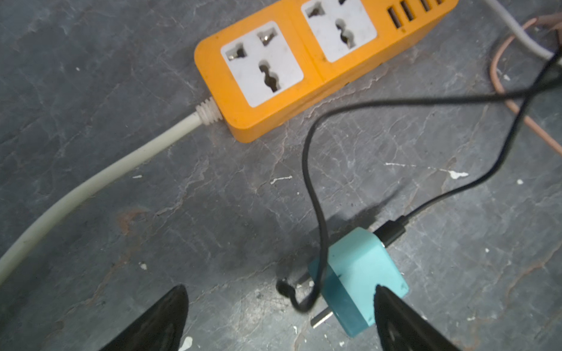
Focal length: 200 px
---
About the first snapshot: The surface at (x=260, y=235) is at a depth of 13.5 centimeters.
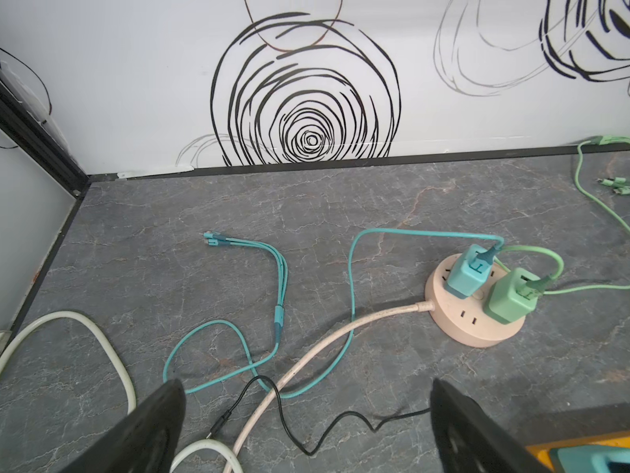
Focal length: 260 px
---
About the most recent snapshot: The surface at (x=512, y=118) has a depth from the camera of 46.7 centimeters.
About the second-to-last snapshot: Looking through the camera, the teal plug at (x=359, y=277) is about 11.1 centimeters away.
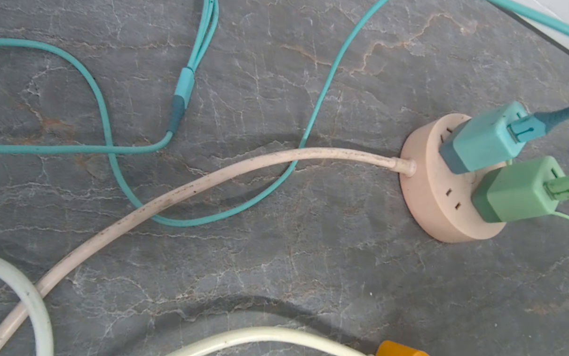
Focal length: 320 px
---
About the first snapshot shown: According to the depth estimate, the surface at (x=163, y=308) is 7.5 centimeters from the camera.
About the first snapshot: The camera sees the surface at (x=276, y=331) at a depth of 13.3 centimeters.
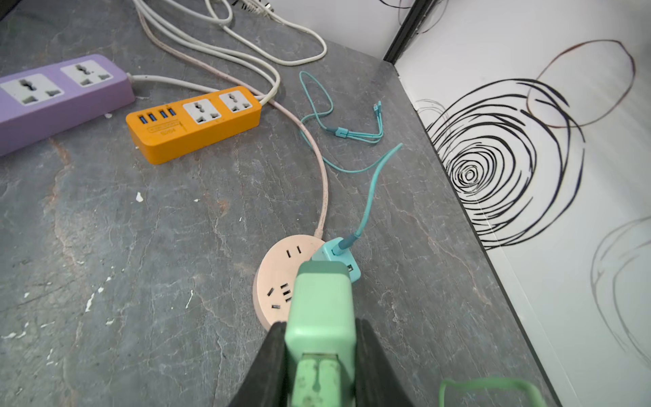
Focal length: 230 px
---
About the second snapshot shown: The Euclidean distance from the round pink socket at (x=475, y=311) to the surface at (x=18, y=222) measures 63.1 centimeters.
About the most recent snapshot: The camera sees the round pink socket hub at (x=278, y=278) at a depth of 22.5 centimeters.
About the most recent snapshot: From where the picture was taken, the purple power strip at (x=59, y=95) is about 23.3 centimeters away.
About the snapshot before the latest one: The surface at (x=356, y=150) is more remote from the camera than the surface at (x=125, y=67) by 4.8 centimeters.
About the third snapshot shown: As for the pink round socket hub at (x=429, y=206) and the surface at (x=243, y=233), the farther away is the pink round socket hub at (x=429, y=206).
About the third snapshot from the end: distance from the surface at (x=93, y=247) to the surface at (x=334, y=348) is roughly 37.2 centimeters
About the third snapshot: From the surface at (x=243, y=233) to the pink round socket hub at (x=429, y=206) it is 15.0 centimeters.
